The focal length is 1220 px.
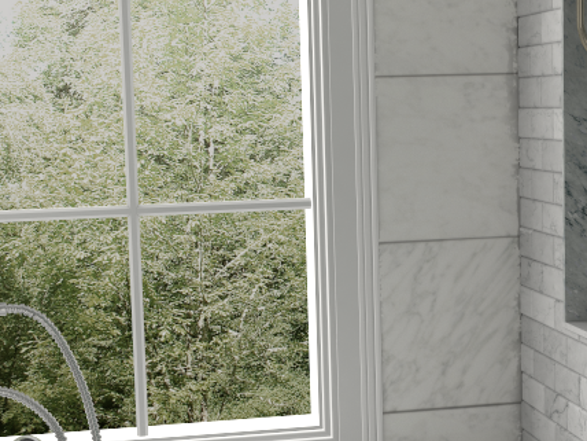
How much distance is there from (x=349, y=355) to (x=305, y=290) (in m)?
5.20

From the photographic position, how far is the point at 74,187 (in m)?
7.61

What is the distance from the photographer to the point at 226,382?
310 inches

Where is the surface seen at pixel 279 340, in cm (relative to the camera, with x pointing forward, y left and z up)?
(791, 9, -78)

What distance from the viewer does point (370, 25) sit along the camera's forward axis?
265cm

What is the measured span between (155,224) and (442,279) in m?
5.13

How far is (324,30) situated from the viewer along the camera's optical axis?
2633 millimetres

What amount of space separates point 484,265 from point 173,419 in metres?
5.37

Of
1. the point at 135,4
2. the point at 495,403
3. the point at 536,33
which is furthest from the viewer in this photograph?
the point at 135,4

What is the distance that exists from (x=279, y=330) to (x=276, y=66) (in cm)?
170

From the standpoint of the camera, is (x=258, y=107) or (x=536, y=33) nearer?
(x=536, y=33)

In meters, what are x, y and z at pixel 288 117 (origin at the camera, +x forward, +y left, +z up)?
(7.78, 0.03, 0.66)

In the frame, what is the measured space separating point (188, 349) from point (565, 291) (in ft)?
18.1

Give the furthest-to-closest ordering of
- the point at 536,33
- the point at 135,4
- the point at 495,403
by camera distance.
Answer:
the point at 135,4, the point at 495,403, the point at 536,33

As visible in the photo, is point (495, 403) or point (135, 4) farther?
point (135, 4)

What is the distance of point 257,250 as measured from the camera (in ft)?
25.7

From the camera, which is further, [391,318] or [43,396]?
[43,396]

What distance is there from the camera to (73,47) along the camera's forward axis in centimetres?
754

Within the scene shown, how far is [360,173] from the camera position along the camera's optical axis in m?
2.67

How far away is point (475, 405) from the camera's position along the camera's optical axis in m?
2.77

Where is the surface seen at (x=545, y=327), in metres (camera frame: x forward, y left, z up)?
(2.62, -0.54, -0.23)

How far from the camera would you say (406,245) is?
2.71 m

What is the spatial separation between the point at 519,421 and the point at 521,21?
0.91 meters
